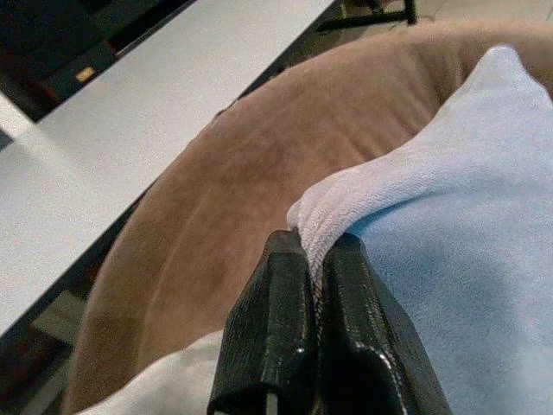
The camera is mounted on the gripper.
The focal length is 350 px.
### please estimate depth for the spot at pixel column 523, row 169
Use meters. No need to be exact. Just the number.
0.12

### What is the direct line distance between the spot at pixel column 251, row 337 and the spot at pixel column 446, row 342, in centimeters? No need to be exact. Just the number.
6

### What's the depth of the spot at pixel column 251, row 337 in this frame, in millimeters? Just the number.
61

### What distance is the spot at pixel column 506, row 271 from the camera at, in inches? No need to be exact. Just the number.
4

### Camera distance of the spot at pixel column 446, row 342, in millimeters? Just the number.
97

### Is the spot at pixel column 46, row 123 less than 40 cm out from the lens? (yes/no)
No

